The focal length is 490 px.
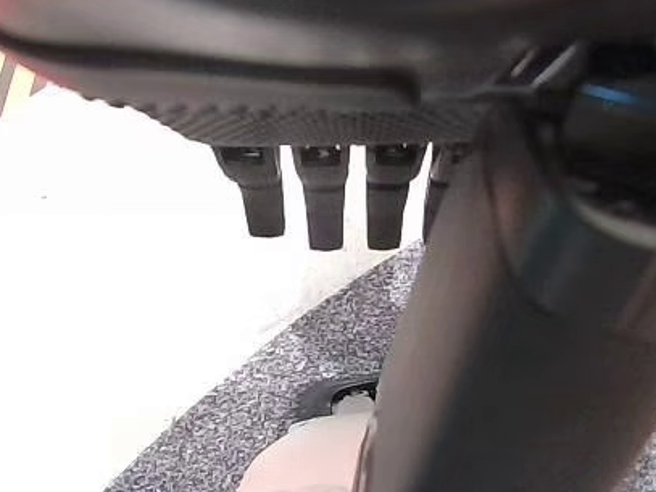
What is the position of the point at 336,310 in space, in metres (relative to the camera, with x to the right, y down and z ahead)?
(0.009, 0.066, 0.488)

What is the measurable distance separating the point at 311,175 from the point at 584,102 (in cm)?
11.1

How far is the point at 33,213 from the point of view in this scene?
1.748 ft

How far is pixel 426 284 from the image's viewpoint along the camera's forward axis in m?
0.07

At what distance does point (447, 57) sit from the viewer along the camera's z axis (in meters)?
0.05

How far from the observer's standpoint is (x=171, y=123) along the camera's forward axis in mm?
83

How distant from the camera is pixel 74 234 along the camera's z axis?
1.720ft

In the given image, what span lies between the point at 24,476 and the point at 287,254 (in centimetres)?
32.8

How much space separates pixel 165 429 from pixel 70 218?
9.65 inches

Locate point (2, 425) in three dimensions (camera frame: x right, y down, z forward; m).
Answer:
(-0.316, 0.175, 0.476)

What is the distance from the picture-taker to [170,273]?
508 mm

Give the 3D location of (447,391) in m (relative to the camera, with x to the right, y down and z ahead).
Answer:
(0.015, 0.018, 0.059)

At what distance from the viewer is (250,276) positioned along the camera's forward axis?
50.3 centimetres

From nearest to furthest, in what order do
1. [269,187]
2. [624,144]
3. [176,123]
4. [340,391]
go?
[624,144], [176,123], [269,187], [340,391]

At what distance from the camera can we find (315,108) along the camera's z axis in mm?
67

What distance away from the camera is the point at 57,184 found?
540 mm

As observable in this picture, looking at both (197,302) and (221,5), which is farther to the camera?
(197,302)

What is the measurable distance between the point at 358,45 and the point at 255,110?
2.1cm

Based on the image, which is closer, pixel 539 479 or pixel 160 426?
pixel 539 479

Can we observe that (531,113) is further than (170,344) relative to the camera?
No

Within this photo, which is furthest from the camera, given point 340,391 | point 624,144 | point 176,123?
point 340,391

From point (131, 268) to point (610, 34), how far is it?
518 mm

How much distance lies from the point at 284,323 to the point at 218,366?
0.08 m
